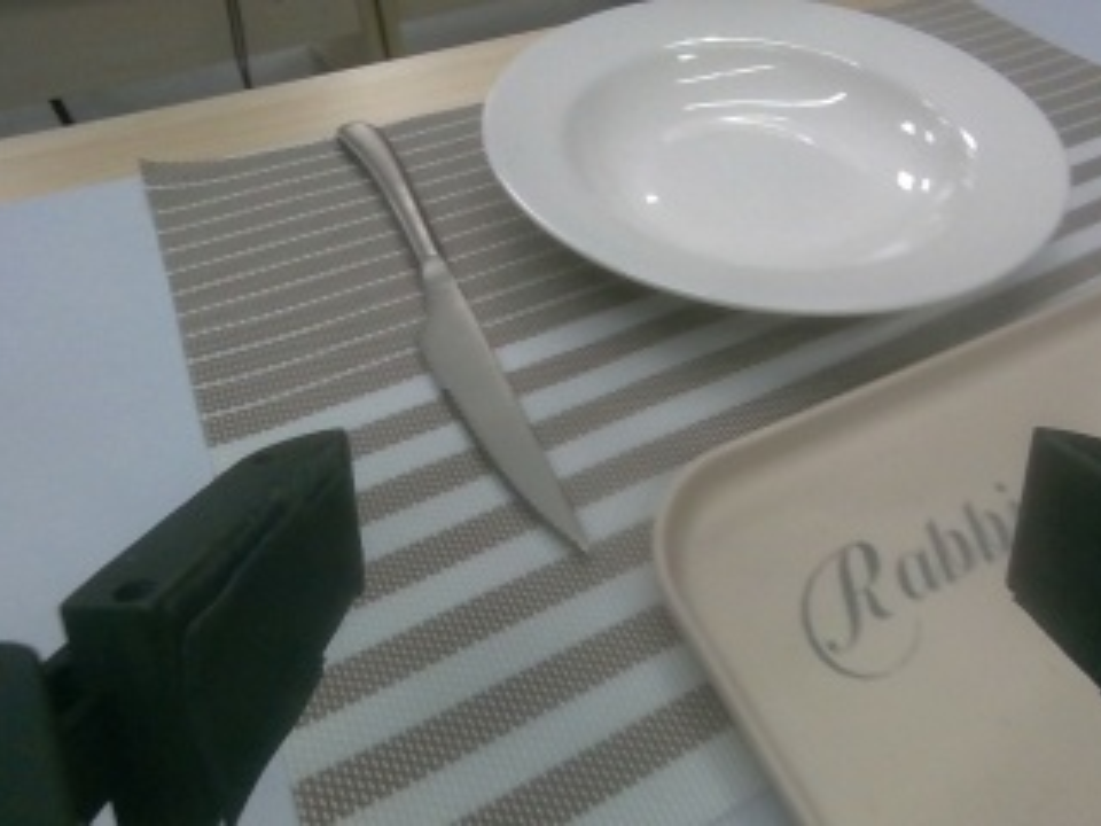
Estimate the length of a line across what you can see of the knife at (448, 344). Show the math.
Physical span ≈ 2.0 cm
Opposite edges: (425, 356), (480, 329)
Span in the image = √((480 - 425)² + (356 - 329)²) = 61 px
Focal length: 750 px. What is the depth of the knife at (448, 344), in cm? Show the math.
Distance from the camera = focal length × physical span / span in the image = 750 × 2.0 / 61 = 24.6 cm
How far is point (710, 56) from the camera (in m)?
0.329
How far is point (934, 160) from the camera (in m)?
0.289
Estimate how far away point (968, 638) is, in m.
0.184
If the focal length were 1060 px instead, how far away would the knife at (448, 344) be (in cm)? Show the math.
Distance from the camera = focal length × physical span / span in the image = 1060 × 2.0 / 61 = 34.8 cm
